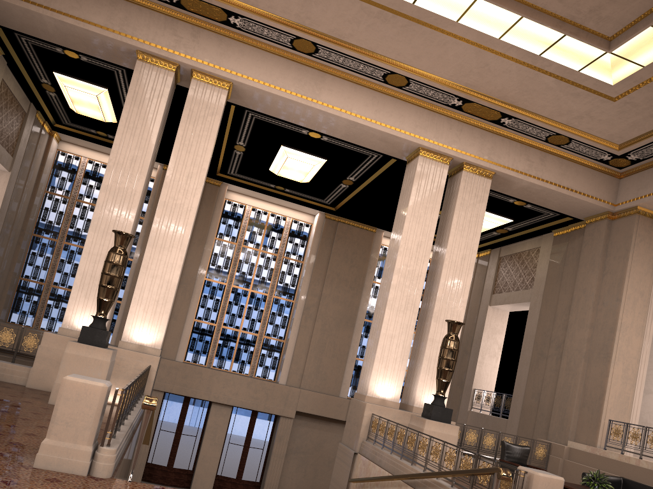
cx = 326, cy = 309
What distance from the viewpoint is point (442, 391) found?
1012cm

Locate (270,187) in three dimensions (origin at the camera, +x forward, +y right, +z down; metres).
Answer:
(17.31, -1.74, -3.75)

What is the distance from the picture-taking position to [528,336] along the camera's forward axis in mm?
14909

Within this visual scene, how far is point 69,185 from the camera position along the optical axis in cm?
1686

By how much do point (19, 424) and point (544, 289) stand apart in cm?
1254

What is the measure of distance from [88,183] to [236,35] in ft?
27.9

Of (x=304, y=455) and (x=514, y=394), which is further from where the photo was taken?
(x=304, y=455)

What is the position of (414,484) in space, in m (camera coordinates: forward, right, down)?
(8.25, 1.29, 2.58)

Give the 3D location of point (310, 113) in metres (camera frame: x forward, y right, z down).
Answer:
(11.30, -0.33, -3.95)

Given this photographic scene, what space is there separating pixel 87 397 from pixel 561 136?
1069 centimetres

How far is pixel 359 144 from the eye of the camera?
40.3 ft

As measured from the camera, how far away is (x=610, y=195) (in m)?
12.7

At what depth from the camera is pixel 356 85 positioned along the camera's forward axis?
11.3 meters

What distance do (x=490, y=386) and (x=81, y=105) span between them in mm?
13609

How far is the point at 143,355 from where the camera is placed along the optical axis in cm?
988

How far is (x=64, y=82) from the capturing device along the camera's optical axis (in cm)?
1261

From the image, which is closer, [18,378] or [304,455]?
[18,378]

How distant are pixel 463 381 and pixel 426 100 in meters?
9.21

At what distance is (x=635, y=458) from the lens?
10374 millimetres

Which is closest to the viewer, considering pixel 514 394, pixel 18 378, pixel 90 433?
pixel 90 433

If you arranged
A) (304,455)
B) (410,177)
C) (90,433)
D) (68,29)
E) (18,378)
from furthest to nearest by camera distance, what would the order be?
(304,455)
(410,177)
(68,29)
(18,378)
(90,433)

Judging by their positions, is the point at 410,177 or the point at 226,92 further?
the point at 410,177

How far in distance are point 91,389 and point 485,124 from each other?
32.7ft
